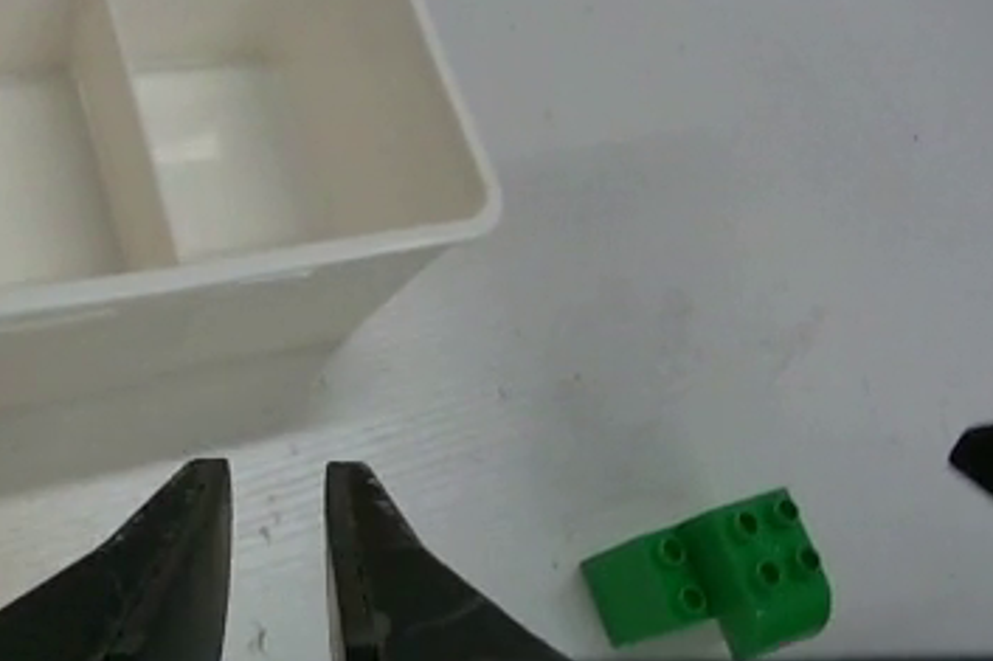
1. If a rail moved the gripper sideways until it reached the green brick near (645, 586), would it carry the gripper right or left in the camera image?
right
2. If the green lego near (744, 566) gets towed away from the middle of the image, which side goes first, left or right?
right
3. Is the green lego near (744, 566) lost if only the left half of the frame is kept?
yes
